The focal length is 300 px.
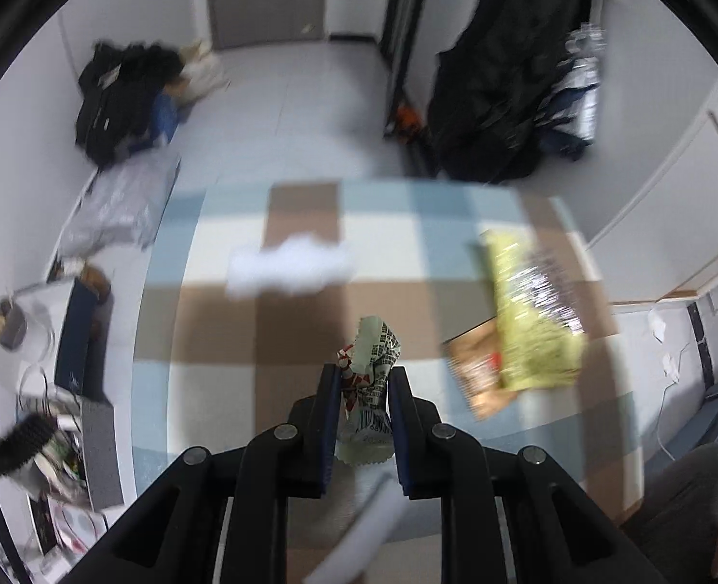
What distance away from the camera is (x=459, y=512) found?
0.049m

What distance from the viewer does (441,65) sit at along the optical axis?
448mm

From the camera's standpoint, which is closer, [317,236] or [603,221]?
[317,236]

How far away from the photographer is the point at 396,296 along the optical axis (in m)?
0.218

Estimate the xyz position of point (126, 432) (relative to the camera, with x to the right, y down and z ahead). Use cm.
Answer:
(-53.6, 31.5, 46.9)

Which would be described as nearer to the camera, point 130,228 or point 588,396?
point 588,396

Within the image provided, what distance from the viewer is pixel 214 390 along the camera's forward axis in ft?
0.565

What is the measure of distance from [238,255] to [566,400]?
0.281 m

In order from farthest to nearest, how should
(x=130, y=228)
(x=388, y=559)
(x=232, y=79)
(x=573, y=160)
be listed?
(x=232, y=79)
(x=130, y=228)
(x=573, y=160)
(x=388, y=559)

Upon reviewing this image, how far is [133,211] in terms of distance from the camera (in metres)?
0.600

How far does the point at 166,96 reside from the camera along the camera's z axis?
769 millimetres

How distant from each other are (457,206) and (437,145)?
0.961 ft

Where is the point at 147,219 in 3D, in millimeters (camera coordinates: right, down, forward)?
(-564, -200, 634)

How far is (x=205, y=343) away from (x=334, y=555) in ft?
0.539

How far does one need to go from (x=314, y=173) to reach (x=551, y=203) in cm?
72.6

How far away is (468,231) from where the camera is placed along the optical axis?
9.96 inches

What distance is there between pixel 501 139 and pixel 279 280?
368 millimetres

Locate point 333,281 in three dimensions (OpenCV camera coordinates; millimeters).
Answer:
(-18, -8, 212)

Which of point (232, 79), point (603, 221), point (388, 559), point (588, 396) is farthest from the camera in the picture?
point (232, 79)

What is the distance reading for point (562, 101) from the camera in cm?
25.6

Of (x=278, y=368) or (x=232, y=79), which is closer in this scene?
(x=278, y=368)

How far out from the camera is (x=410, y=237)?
0.243 m

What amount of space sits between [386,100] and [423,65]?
32.5cm
